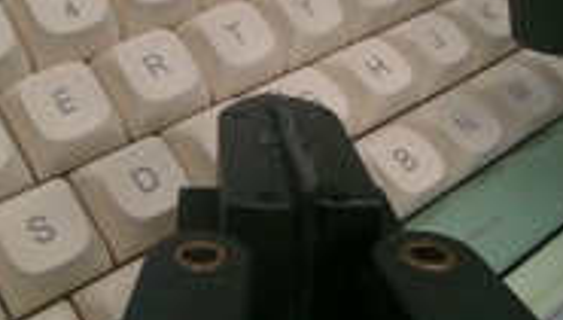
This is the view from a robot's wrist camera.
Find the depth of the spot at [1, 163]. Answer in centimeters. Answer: 10.2 centimeters
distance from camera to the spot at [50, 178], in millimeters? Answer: 107 millimeters
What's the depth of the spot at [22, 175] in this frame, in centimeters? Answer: 10.4 centimeters
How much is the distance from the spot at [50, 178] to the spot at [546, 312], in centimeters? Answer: 9.6 centimeters
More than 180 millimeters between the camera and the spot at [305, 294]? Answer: No
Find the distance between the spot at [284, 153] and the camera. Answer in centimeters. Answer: 8.6 centimeters
